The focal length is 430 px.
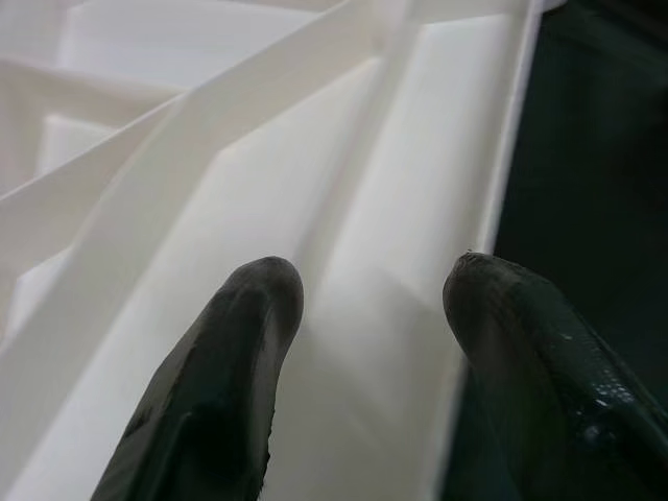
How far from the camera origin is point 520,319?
0.223 feet

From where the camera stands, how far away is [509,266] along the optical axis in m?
0.088

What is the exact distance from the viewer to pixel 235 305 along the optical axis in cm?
7.3

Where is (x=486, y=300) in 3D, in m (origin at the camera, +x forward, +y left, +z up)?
(0.080, -0.028, -0.009)

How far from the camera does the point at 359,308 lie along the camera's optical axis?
0.137m

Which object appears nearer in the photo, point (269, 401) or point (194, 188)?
point (269, 401)

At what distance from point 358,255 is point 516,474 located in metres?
0.090

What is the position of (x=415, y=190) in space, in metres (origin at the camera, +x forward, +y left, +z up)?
(0.161, -0.029, 0.023)

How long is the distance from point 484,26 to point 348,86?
0.218 ft

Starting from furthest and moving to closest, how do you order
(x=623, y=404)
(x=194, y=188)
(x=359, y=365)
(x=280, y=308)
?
(x=194, y=188) > (x=359, y=365) > (x=280, y=308) > (x=623, y=404)

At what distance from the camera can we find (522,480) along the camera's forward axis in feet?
0.222

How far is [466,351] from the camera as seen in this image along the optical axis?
9.6 cm

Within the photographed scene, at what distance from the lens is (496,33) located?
0.630 ft

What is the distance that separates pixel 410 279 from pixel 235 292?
0.078m

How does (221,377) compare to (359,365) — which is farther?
(359,365)

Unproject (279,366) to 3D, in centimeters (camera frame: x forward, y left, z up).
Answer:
(8.4, 1.2, -2.3)

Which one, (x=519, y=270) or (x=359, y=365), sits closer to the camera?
(x=519, y=270)

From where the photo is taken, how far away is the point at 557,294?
0.254 feet

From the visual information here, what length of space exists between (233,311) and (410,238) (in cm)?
9.2

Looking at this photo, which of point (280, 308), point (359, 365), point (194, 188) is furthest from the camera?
point (194, 188)

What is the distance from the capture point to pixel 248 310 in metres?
0.073
